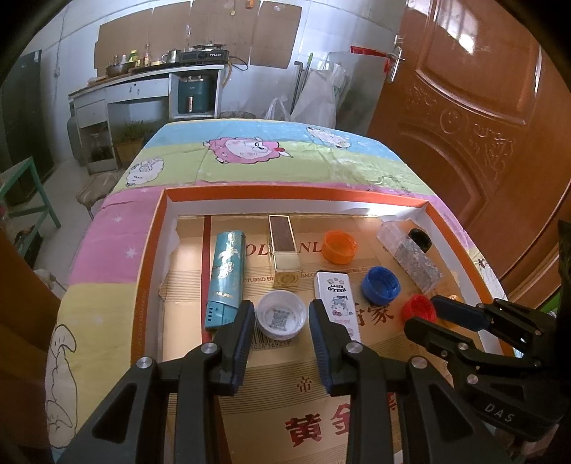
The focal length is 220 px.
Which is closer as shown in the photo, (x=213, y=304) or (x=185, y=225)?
(x=213, y=304)

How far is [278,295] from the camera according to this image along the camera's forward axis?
0.131 meters

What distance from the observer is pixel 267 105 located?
156.9 centimetres

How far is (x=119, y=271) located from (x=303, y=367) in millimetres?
151

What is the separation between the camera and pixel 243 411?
9.5 cm

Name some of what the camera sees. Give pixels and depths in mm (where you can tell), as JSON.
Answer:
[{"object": "white Hello Kitty box", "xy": [337, 303], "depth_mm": 135}, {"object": "cartoon sheep cloth", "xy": [250, 150], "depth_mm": 303}, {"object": "brown wooden door", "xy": [482, 107]}, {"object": "stove", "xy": [205, 57]}, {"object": "shallow orange-rimmed box", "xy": [286, 195], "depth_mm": 192}, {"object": "teal lighter", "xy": [227, 271], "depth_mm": 139}]

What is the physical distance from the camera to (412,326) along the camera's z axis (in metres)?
0.127

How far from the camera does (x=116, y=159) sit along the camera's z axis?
1196 millimetres

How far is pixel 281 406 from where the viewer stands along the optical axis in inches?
3.94

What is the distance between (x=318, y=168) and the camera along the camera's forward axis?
29.3 cm

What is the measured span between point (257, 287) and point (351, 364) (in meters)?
0.089

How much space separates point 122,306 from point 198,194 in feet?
0.357

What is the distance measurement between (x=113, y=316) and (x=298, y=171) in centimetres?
26.2

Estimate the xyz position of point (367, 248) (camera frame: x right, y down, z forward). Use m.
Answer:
(0.078, 0.000, 0.195)

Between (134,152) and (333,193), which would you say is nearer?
(333,193)

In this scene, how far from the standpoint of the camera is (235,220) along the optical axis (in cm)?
19.0

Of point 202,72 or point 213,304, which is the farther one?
point 202,72

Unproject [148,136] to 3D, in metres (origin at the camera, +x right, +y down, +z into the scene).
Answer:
(-1.001, -0.835, 1.234)
